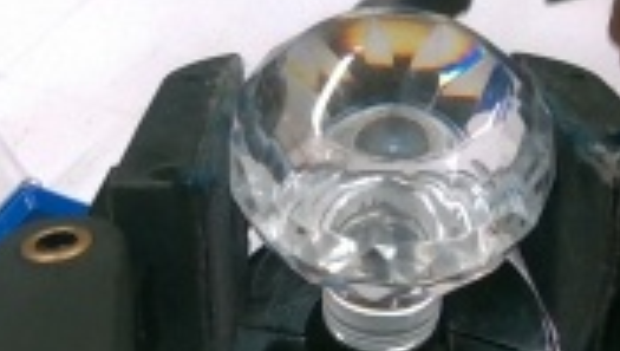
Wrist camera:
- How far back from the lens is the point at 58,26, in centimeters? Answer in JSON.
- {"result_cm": 38.0}
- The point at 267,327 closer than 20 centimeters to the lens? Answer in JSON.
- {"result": true}
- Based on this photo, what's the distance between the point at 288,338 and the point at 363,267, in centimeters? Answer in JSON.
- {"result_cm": 3.1}
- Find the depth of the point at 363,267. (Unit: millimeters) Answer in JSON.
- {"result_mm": 81}
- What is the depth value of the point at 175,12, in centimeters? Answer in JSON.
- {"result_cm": 39.3}
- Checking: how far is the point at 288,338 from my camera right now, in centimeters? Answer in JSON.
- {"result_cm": 10.8}
